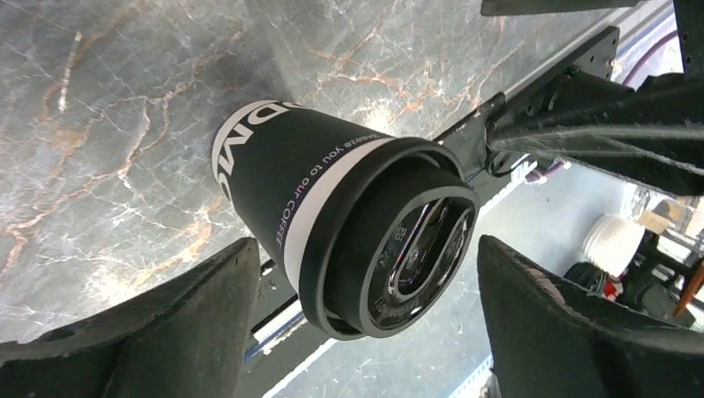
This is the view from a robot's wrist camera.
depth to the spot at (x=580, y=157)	0.170 meters.
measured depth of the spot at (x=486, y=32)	0.330 meters.
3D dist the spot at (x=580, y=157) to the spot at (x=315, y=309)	0.116 meters.
